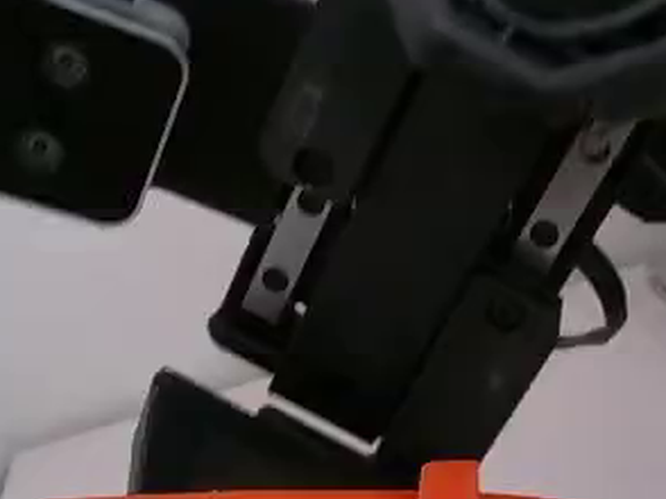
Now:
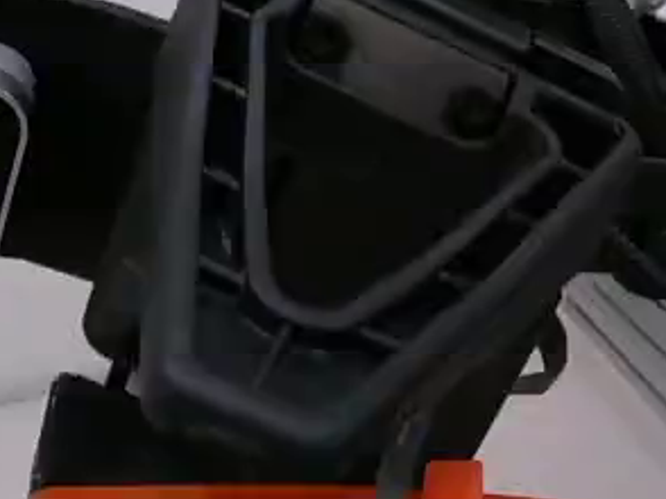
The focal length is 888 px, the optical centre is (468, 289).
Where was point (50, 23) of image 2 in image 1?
moved
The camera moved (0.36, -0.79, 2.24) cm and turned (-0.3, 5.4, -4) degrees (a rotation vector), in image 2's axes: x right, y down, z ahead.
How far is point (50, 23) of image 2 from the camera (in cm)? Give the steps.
Same point in image 1: it moved, so can't triangulate
Estimated depth ~ 14.8 cm
